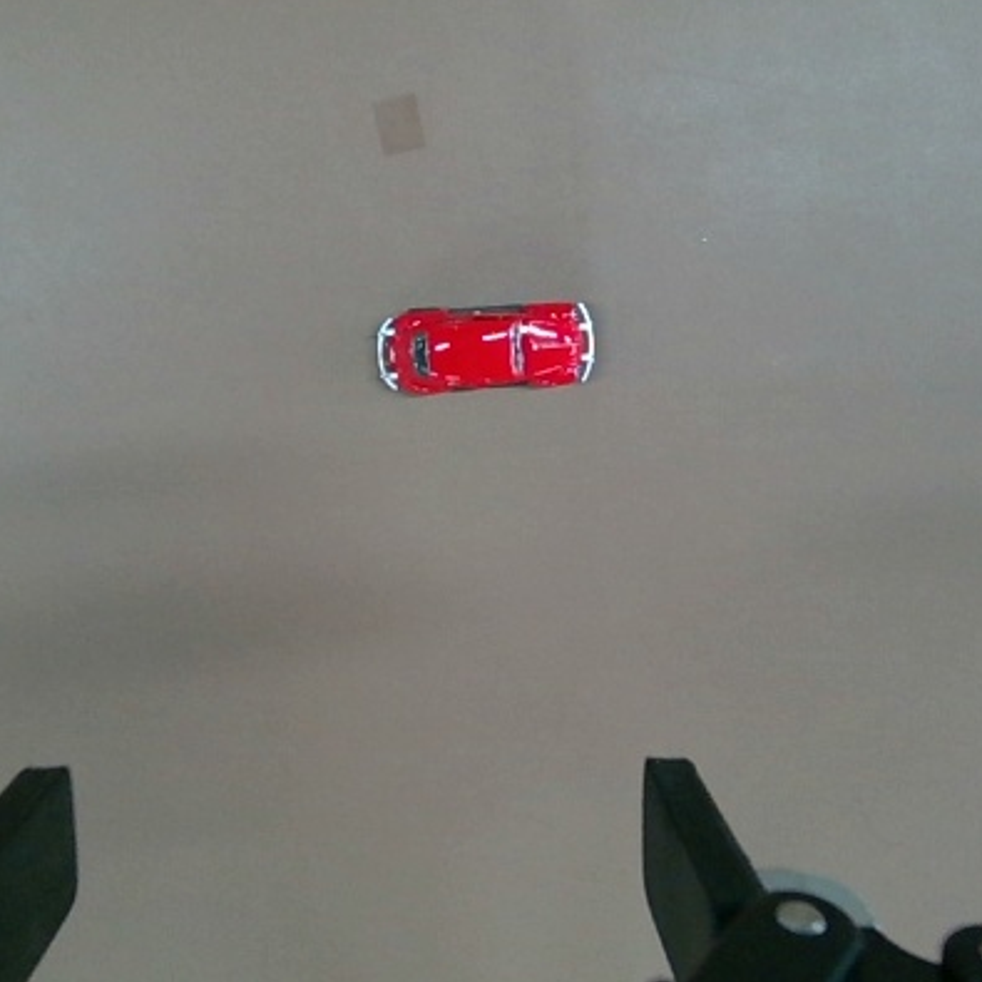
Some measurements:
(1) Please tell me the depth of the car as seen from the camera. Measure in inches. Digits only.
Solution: 20.2
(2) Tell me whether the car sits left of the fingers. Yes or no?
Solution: No.
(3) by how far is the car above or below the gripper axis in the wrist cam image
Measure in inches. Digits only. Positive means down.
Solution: -2.6
